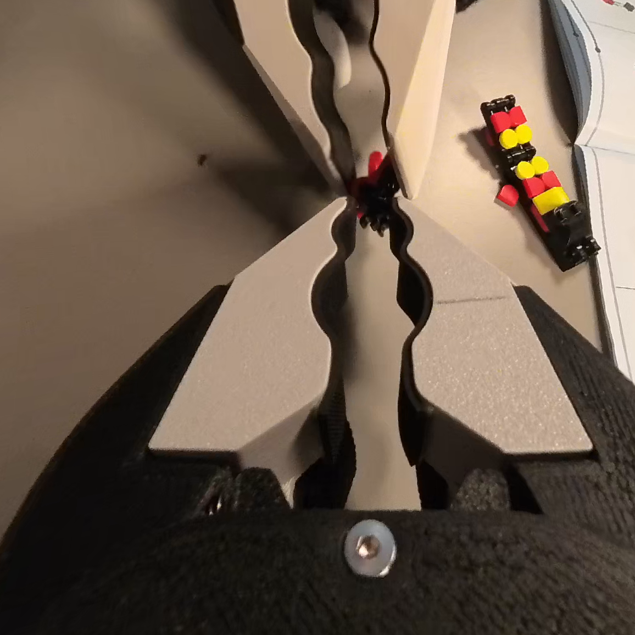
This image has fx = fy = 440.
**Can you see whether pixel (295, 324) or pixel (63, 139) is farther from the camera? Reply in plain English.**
Of pixel (295, 324) and pixel (63, 139), the camera is farther from pixel (63, 139).

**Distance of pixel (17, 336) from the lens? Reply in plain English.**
The range from the camera to pixel (17, 336) is 5.7 inches.

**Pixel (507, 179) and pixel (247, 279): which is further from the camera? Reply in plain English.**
In this photo, of pixel (507, 179) and pixel (247, 279), the more distant one is pixel (507, 179).

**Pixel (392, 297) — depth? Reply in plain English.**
The camera sees pixel (392, 297) at a depth of 6.3 inches.

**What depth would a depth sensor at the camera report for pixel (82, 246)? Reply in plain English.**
In camera coordinates, pixel (82, 246) has a depth of 5.9 inches.

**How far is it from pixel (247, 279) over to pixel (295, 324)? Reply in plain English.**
From pixel (247, 279) to pixel (295, 324) it is 0.8 inches.

